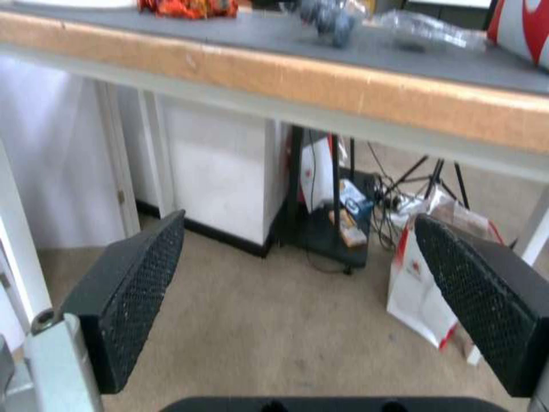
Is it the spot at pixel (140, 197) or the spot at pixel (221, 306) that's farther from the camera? The spot at pixel (140, 197).
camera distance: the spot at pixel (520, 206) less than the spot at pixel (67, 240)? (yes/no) No.
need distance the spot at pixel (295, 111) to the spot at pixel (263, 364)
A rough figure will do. 0.8 m.
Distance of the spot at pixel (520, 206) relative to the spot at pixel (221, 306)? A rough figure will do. 1.9 m.
